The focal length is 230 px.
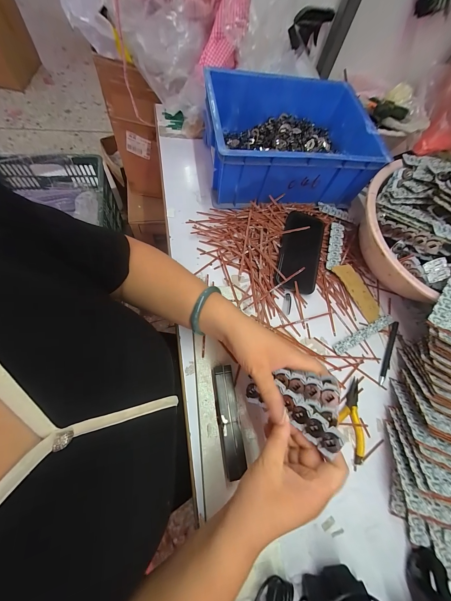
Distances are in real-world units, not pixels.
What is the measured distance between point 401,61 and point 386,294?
670 mm

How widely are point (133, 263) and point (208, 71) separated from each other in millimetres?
469

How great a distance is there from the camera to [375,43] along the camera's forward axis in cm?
58.1

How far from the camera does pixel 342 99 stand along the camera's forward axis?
1.773ft

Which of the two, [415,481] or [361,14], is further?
[361,14]

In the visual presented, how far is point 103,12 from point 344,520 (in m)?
1.056

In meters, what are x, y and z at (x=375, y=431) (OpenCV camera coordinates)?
(0.243, 0.211, 0.366)

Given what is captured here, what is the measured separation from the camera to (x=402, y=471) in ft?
1.035

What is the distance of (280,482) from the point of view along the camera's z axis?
21.4 cm

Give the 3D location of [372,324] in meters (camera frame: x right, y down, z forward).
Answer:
(0.284, 0.046, 0.438)

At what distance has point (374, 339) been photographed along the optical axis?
430mm

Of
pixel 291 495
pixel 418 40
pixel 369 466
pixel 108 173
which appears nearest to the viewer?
pixel 291 495

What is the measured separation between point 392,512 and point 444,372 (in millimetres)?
215

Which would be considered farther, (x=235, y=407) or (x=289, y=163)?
(x=289, y=163)

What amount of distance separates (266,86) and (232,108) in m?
0.093

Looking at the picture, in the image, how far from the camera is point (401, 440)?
33.9cm

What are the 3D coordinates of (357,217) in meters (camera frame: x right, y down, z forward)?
(0.318, -0.199, 0.551)

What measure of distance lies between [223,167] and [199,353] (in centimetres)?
32.8

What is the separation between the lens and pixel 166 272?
320 mm

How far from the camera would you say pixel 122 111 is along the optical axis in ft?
2.165

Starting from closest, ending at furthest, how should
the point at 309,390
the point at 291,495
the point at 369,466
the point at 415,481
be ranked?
the point at 291,495
the point at 309,390
the point at 415,481
the point at 369,466

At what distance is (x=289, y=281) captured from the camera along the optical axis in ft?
1.420

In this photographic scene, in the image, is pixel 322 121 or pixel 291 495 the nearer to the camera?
pixel 291 495
